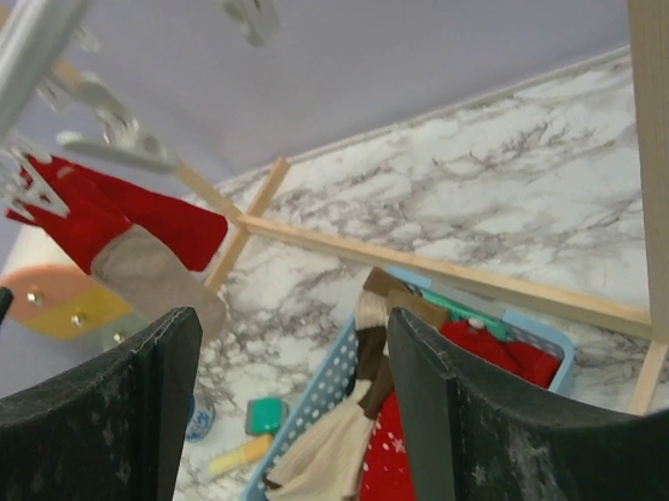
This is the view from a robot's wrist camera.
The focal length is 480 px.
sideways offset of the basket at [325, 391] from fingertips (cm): right 2.4
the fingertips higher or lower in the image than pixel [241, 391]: higher
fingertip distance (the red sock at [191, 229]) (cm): 38.8
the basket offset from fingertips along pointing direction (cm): 13.7
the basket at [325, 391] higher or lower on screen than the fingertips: lower
